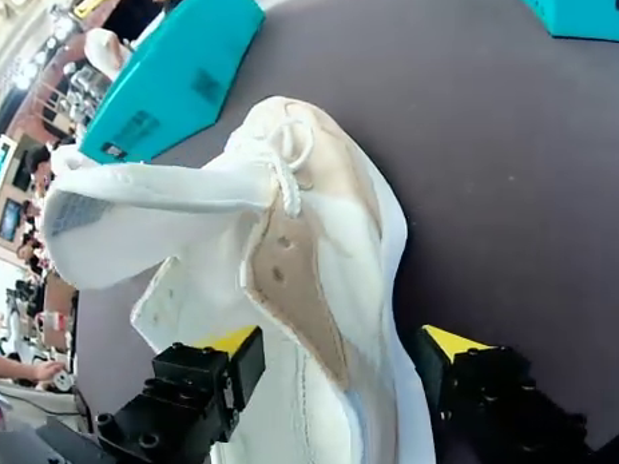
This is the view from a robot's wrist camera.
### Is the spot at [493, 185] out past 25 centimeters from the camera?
No.

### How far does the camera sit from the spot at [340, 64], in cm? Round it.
From the lens, the spot at [340, 64] is about 26 centimeters away.

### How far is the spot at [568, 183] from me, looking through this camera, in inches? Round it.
From where the picture was taken, the spot at [568, 183] is about 5 inches away.

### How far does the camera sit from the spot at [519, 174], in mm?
The estimated depth of the spot at [519, 174] from the camera is 139 millimeters.

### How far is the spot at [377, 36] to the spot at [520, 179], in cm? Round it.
The spot at [520, 179] lies at a distance from the spot at [377, 36] of about 22 centimeters.

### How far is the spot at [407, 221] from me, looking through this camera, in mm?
The distance from the camera to the spot at [407, 221] is 174 millimeters.

